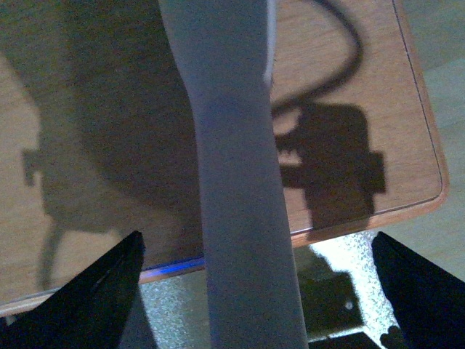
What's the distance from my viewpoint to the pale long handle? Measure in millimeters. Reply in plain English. About 77 mm.
